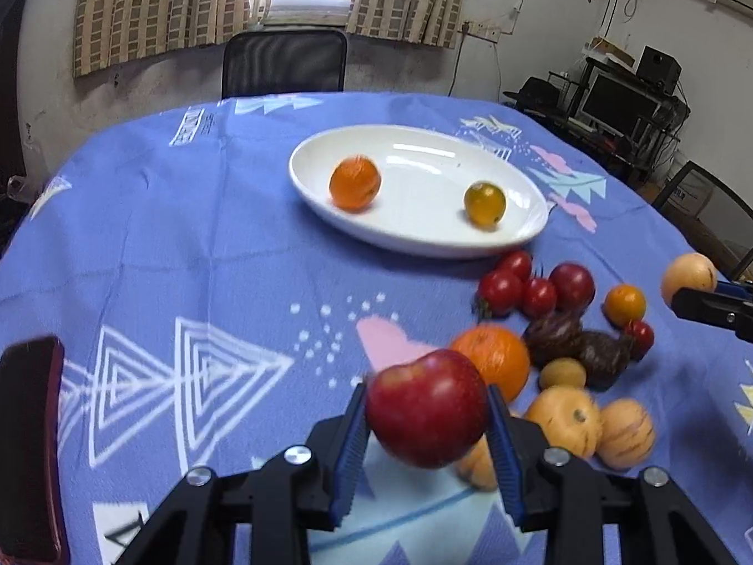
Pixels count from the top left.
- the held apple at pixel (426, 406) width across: 4 centimetres.
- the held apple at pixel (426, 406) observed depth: 10 centimetres.
